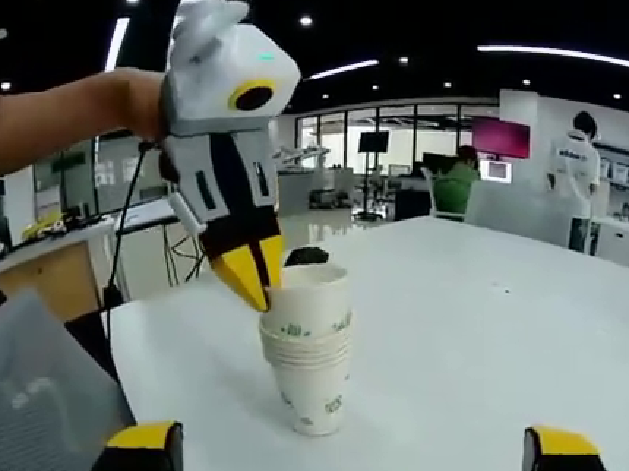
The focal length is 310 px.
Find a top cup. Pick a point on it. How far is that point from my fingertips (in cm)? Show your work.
Where the fingertips would meet: pixel (376, 408), depth ≈ 12.8 cm
Top cup: pixel (309, 307), depth ≈ 20.2 cm
Ahead = object depth − fingertip depth = 20.2 − 12.8 = 7.4 cm
Right of the fingertips ≈ -3.9 cm
Down from the fingertips ≈ -3.9 cm
Distance = √(ahead² + right² + down²) = √(7.4² + (-3.9)² + (-3.9)²) = 9.2 cm
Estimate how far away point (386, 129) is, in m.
5.209
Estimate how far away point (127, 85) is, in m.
0.155
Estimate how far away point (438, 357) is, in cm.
36.4
